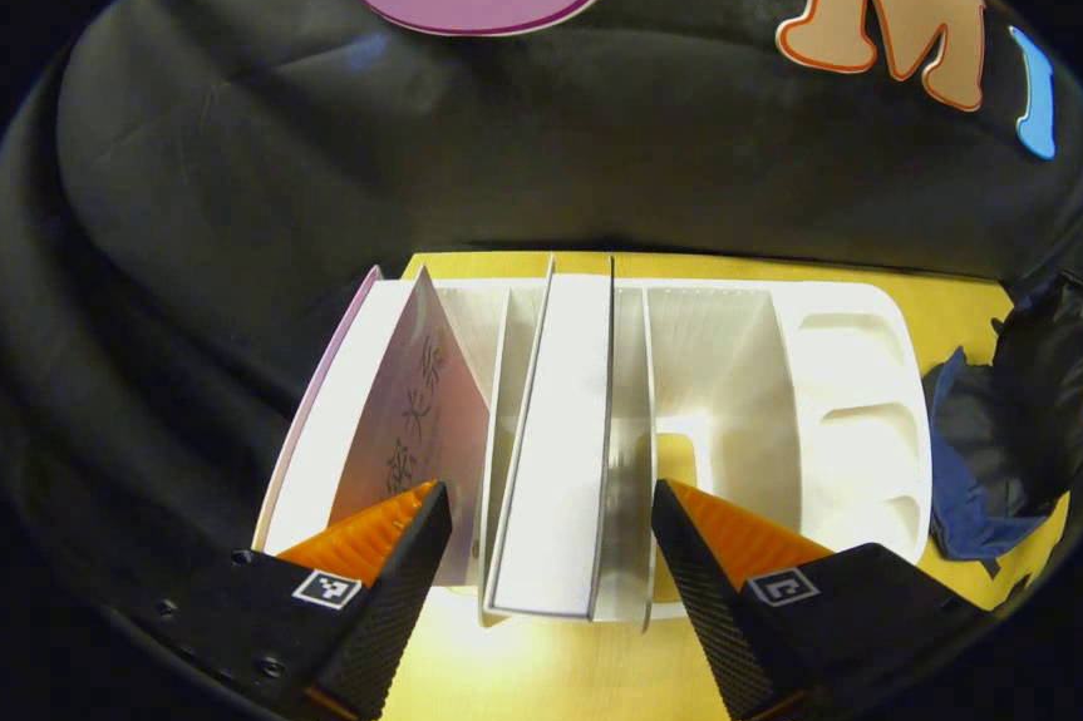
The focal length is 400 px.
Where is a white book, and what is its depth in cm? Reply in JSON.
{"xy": [549, 537], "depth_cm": 10.0}
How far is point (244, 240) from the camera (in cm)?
36.9
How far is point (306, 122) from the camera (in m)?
0.319
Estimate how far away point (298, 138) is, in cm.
33.1
